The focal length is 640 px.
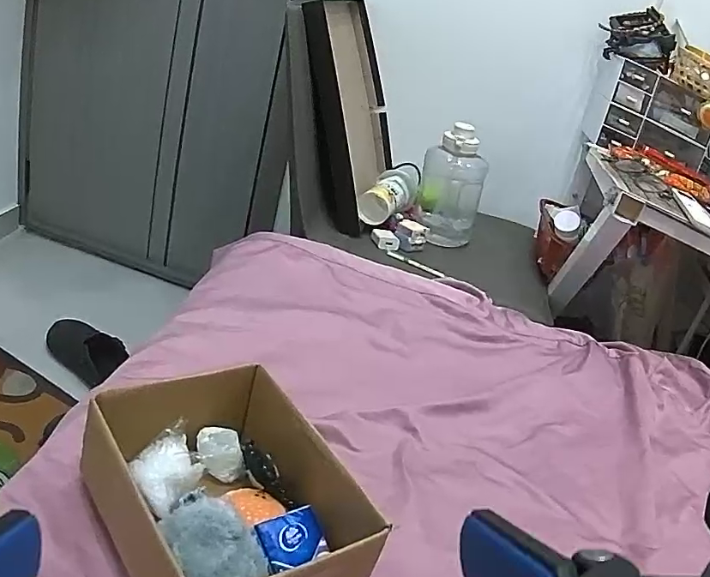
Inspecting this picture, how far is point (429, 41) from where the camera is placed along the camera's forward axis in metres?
1.32

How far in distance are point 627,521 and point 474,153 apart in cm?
74.7

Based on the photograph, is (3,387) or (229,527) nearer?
(229,527)

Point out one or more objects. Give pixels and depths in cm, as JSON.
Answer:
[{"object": "bed", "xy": [518, 409], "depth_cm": 74.4}]

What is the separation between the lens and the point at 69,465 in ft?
1.64

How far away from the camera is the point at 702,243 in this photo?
87.8 cm

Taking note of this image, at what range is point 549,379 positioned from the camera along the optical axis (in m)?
0.80

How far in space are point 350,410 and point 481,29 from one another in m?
0.96

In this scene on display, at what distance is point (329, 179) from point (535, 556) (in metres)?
1.08

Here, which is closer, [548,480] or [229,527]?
[229,527]

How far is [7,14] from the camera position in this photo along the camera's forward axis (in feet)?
4.55

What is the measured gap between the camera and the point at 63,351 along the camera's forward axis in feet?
4.22

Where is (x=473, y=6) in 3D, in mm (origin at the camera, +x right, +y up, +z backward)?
(268, 601, -1258)

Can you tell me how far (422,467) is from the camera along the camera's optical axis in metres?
0.62

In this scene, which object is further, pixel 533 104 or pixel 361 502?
pixel 533 104

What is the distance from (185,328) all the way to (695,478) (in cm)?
67.6

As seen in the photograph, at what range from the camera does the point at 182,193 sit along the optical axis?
1.60 metres

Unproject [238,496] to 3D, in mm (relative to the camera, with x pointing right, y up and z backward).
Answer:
(-94, -171, -499)
